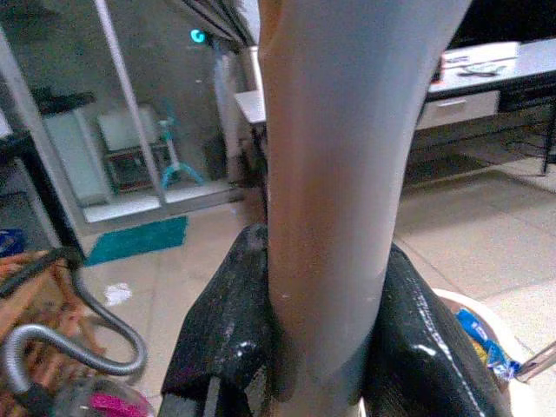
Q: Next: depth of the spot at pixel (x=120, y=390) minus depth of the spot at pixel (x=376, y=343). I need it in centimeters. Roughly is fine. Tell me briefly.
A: Around 72 centimetres deeper.
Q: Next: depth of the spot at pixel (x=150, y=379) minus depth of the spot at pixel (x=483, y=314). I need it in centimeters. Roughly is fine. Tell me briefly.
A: Around 49 centimetres deeper.
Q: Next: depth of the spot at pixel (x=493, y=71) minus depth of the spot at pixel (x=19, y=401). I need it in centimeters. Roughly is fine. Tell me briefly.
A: Around 31 centimetres deeper.
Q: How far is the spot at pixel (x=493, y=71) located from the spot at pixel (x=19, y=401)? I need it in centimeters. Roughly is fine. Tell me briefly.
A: Estimated: 134 centimetres.
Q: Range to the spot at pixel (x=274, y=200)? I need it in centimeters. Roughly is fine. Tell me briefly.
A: Looks like 6 centimetres.
